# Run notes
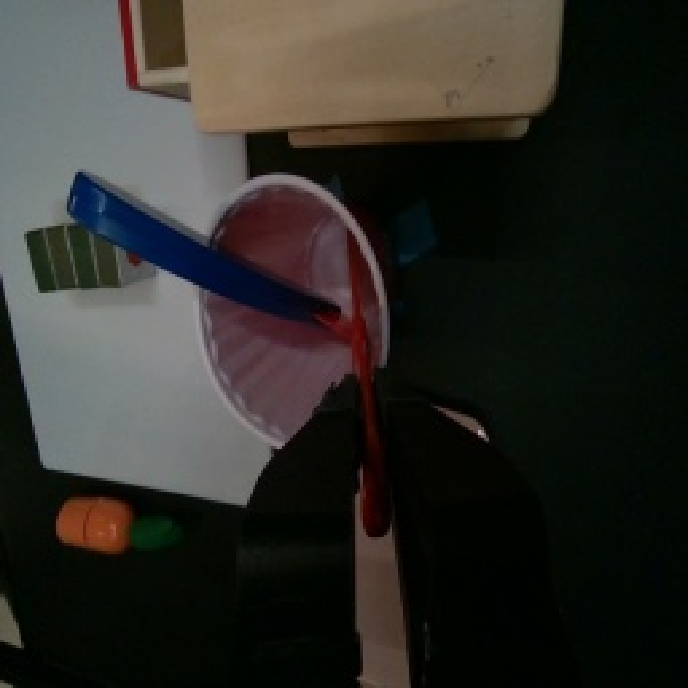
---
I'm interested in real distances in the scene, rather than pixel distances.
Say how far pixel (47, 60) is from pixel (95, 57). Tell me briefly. About 51 mm.
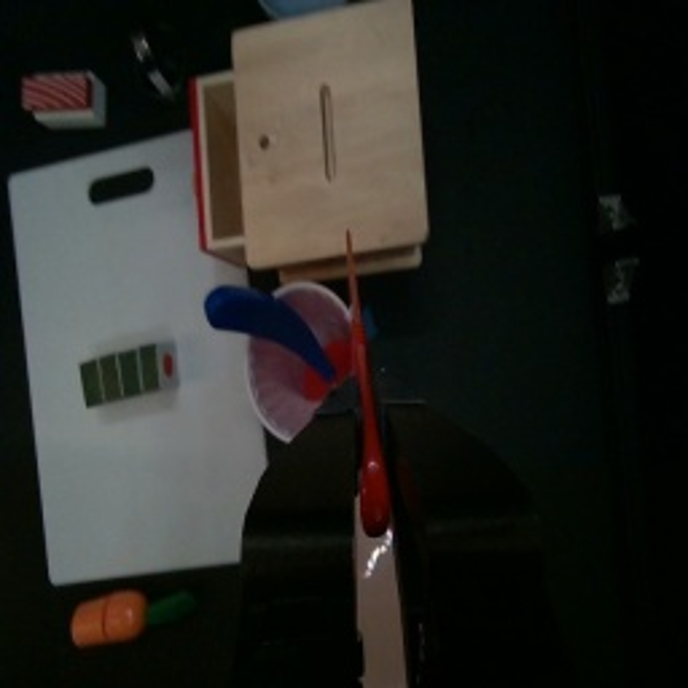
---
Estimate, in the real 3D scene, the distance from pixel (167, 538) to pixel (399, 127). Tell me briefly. Roughly 404 mm in a straight line.
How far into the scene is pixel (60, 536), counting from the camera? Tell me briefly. 486 mm.
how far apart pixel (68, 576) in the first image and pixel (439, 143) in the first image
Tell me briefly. 543 mm
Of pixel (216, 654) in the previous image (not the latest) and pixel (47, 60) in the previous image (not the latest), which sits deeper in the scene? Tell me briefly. Pixel (216, 654) in the previous image (not the latest), by depth.
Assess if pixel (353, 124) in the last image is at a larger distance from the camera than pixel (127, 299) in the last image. no
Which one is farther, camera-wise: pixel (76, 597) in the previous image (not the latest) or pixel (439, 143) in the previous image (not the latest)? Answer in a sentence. The more distant is pixel (76, 597) in the previous image (not the latest).
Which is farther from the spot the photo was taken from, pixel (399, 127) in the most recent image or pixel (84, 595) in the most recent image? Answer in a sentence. I think pixel (84, 595) in the most recent image.
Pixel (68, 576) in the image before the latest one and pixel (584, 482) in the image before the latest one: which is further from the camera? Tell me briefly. Pixel (68, 576) in the image before the latest one.
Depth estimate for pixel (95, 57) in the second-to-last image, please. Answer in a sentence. I'd estimate 335 mm.
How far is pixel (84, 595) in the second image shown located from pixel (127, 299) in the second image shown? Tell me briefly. Around 260 mm, point to point.
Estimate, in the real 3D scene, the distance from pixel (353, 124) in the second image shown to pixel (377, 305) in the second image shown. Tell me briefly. Roughly 153 mm.
